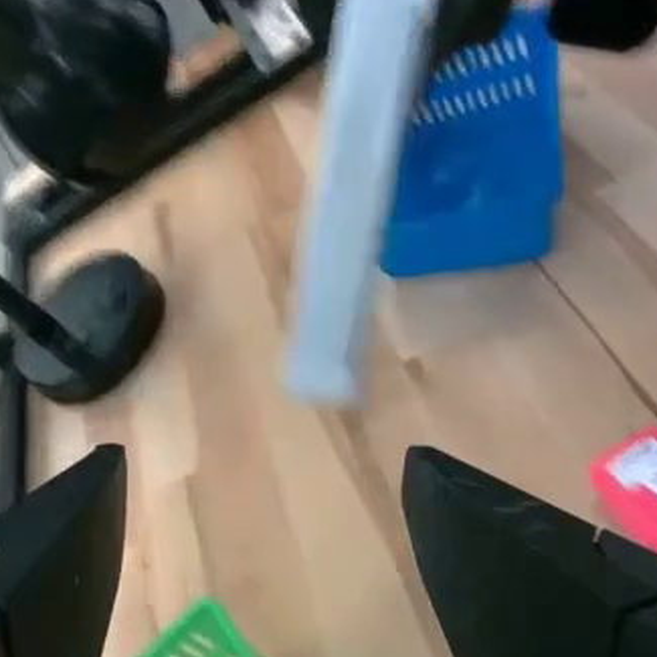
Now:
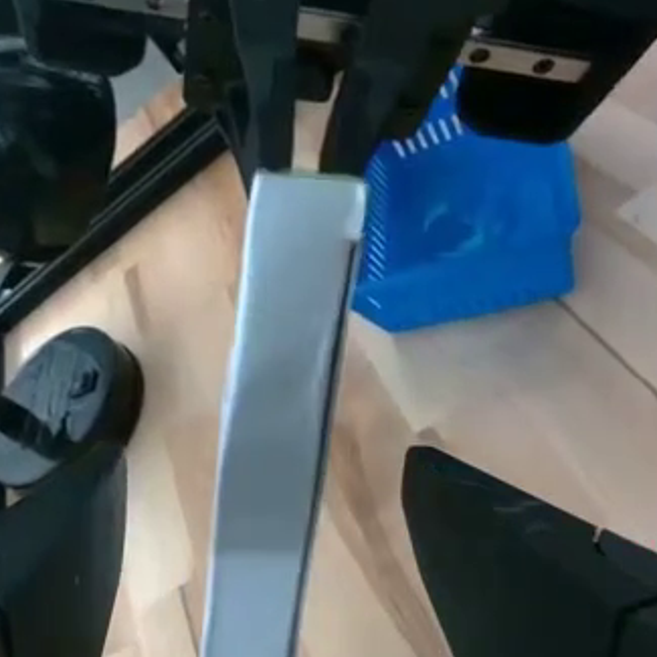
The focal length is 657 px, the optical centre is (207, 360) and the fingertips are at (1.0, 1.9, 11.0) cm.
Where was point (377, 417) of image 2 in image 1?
[372, 348]
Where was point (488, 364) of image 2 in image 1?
[472, 312]
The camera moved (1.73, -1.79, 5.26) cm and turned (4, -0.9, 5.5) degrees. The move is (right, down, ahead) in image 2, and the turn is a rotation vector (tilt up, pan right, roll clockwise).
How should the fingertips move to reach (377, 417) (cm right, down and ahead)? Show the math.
In image 1: (372, 348)
Lens distortion: small
Corrected for the turn = (372, 348) rotated by (-4, 0.9, -5.5) degrees = (383, 378)
Shift in y = 378 - 417 = -39 px
Pixels from centre = 378 - 360 = 18 px
Depth = (focal length * move down - pixels from centre * move ahead) / shift = (657 * (-1.79) - 18 * 5.26) / (-39) = (-1176.03 - 94.68) / (-39) = -1270.71 / (-39) = 32.6 cm
Right of the camera = (x - centre x) * depth / focal length = (377 - 207) * 32.6 / 657 = 8.4 cm
Down from the camera = (y - centre y) * depth / focal length = (417 - 360) * 32.6 / 657 = 2.8 cm
From the fingertips = (right, down, depth) - fingertips = (8.4, 2.8, 32.6) - (1.0, 1.9, 11.0) = (7.4, 0.9, 21.6) cm
If I closed now, would that point be between the fingertips? no
